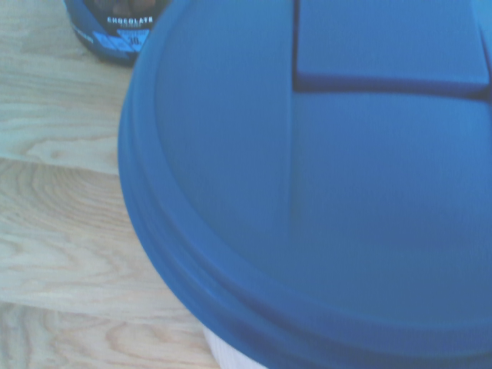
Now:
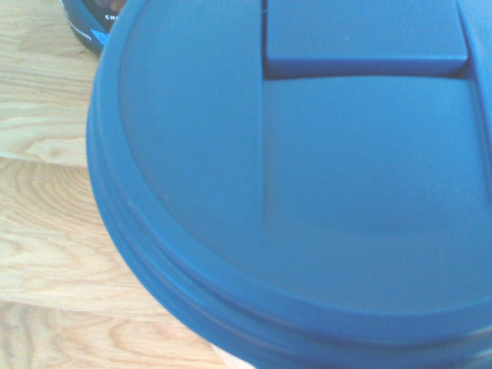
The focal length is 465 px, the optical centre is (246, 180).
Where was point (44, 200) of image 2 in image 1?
[44, 201]
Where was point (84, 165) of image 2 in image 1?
[84, 167]
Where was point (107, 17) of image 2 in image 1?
[109, 20]
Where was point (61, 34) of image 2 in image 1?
[63, 36]
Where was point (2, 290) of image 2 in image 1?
[1, 291]
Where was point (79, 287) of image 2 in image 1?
[77, 289]
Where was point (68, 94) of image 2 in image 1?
[70, 96]
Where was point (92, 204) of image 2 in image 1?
[92, 206]
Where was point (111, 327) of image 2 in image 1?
[109, 330]
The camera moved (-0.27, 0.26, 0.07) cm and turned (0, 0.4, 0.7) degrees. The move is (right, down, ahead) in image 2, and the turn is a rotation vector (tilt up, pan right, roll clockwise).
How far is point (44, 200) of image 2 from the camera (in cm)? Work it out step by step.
Same point in image 1: (44, 201)
Lens distortion: small
Corrected for the turn = (44, 201) rotated by (0, -0.4, -0.7) degrees = (40, 204)
Shift in x = 40 - 44 = -4 px, too small to triangulate
Depth by eye ~ 31.8 cm
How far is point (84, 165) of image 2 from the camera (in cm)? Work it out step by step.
Same point in image 1: (84, 167)
Lens distortion: small
Corrected for the turn = (84, 167) rotated by (0, -0.4, -0.7) degrees = (80, 169)
Shift in x = 80 - 84 = -4 px, too small to triangulate
Depth by eye ~ 33.1 cm
